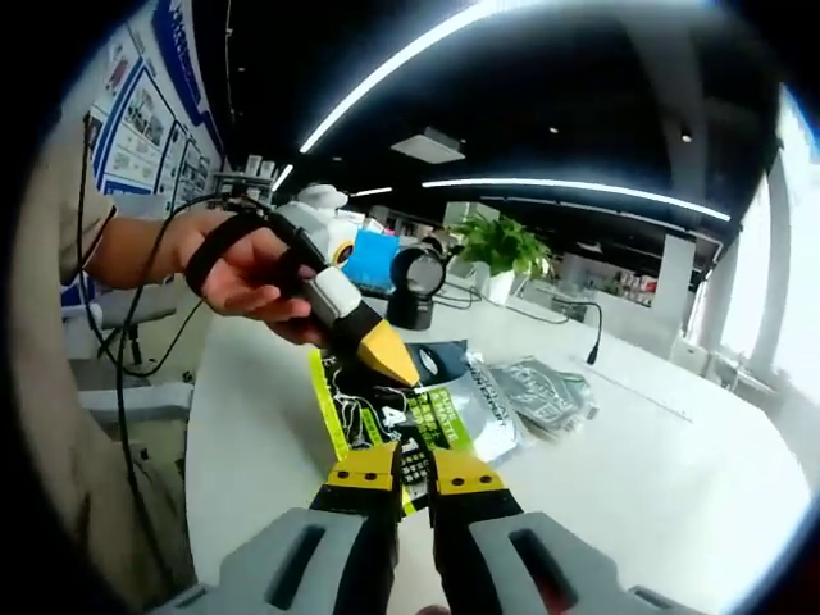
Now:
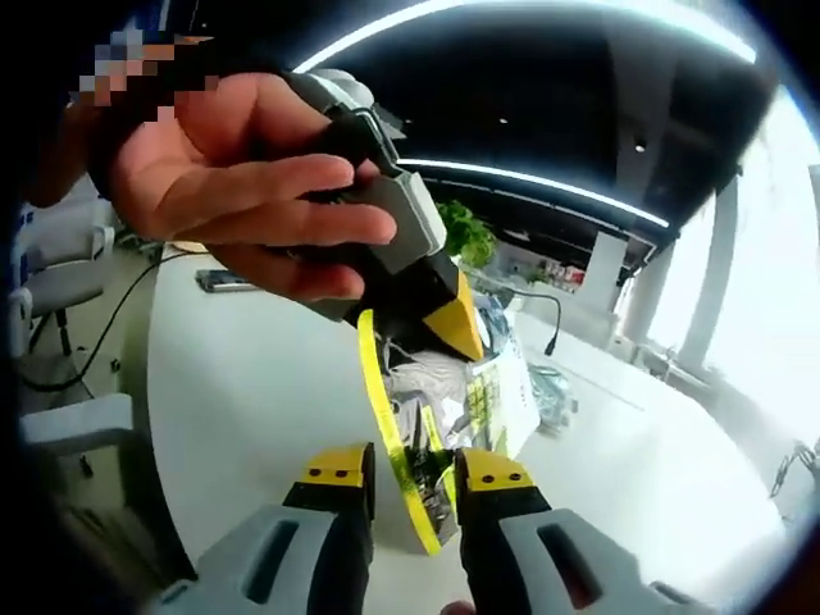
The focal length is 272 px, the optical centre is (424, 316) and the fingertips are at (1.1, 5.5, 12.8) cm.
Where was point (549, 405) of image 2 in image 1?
[557, 410]
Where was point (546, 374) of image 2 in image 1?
[569, 380]
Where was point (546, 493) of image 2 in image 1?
[518, 497]
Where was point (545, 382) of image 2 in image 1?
[566, 388]
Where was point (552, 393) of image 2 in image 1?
[569, 399]
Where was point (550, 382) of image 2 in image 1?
[571, 388]
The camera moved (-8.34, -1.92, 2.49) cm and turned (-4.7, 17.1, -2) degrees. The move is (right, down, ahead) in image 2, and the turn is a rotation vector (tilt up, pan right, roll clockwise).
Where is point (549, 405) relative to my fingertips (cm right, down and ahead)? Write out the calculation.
Same point in image 1: (557, 410)
Lens distortion: large, but it has little effect on this depth
With the camera's turn undone = (557, 410) rotated by (4.7, -17.1, 2) degrees = (462, 381)
Disparity in x = 462 - 549 = -87 px
Pixels from centre = 462 - 424 = 38 px
Depth = (focal length · move right - pixels from centre · move ahead) / disparity = (272 · (-8.34) - 38 · 2.49) / (-87) = (-2268.48 - 94.62) / (-87) = -2363.1 / (-87) = 27.2 cm
Right of the camera ≈ 14.0 cm
Down from the camera ≈ 10.0 cm
From the fingertips = (right, down, depth) - fingertips = (14.0, 10.0, 27.2) - (1.1, 5.5, 12.8) = (12.9, 4.5, 14.4) cm
Would closing now pinch that exact spot? no
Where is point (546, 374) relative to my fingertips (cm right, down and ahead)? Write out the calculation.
Same point in image 1: (569, 380)
Lens distortion: large, but it has little effect on this depth
With the camera's turn undone = (569, 380) rotated by (4.7, -17.1, 2) degrees = (474, 355)
Disparity in x = 474 - 546 = -72 px
Pixels from centre = 474 - 424 = 50 px
Depth = (focal length · move right - pixels from centre · move ahead) / disparity = (272 · (-8.34) - 50 · 2.49) / (-72) = (-2268.48 - 124.5) / (-72) = -2392.98 / (-72) = 33.2 cm
Right of the camera ≈ 16.3 cm
Down from the camera ≈ 7.8 cm
From the fingertips = (right, down, depth) - fingertips = (16.3, 7.8, 33.2) - (1.1, 5.5, 12.8) = (15.2, 2.3, 20.4) cm
Would closing now pinch that exact spot? no
